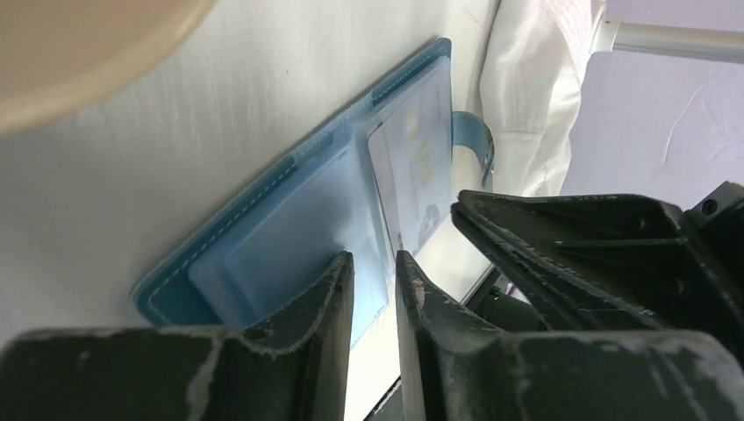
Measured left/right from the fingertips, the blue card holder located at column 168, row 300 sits 4.9 cm left.
